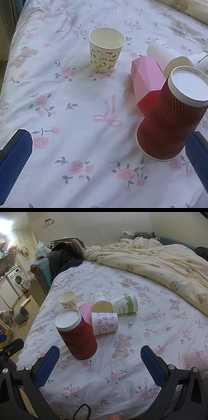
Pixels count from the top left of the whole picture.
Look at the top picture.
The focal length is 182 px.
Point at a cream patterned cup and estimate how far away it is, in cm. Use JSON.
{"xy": [106, 49], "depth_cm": 31.8}
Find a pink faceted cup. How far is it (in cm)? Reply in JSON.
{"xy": [145, 79], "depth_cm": 29.8}
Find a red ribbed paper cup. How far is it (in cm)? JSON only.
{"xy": [169, 118], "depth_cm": 20.5}
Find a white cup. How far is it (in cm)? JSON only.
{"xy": [166, 59], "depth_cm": 33.3}
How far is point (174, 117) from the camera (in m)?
0.20
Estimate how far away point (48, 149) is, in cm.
23.3
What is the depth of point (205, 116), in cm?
31.1
